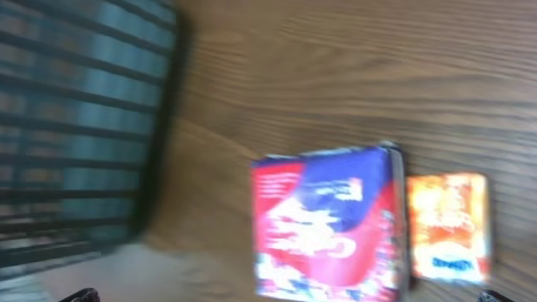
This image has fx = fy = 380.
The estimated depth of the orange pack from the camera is 269 millimeters.
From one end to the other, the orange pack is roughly 74 millimeters.
